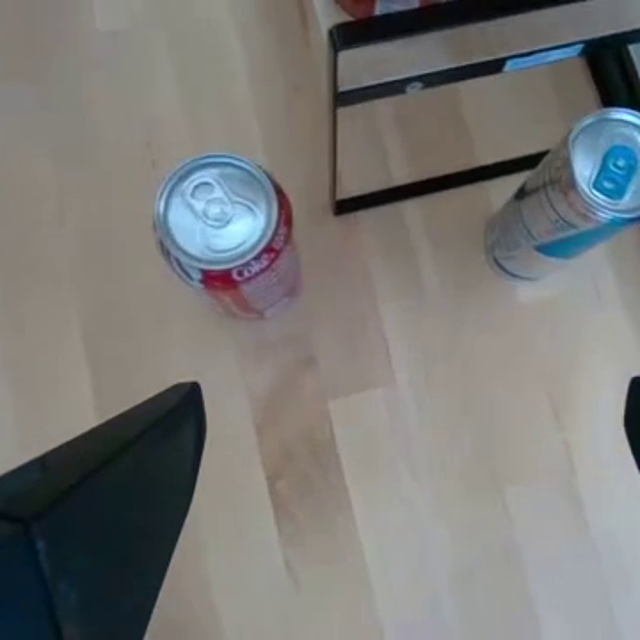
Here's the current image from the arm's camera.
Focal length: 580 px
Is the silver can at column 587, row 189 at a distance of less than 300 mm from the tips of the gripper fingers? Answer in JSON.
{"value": true}
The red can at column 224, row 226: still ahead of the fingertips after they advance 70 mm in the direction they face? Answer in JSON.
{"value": true}
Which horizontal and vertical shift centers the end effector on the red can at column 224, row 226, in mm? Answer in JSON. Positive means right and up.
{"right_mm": -72, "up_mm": 5}
